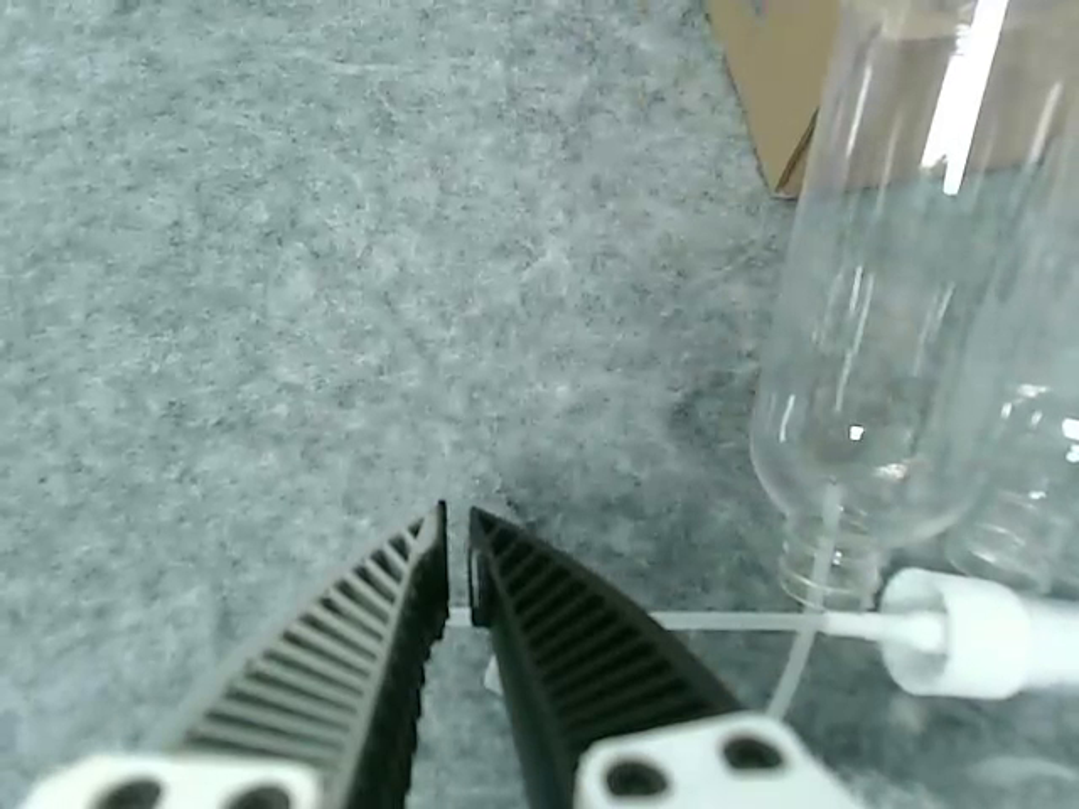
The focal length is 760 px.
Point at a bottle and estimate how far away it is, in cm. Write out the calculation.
Position in the image: (874, 428)
Opposite edges: (784, 275), (1011, 317)
Size in pixels = sqrt((1011 - 784)^2 + (317 - 275)^2) = 231 px
Physical size ≈ 4.5 cm
Depth = focal length * physical size / size in pixels = 760 * 4.5 / 231 = 14.8 cm
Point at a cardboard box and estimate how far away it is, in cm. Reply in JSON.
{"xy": [778, 41], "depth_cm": 15.7}
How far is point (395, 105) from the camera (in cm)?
17.4
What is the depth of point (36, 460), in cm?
15.7
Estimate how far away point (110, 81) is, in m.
0.18
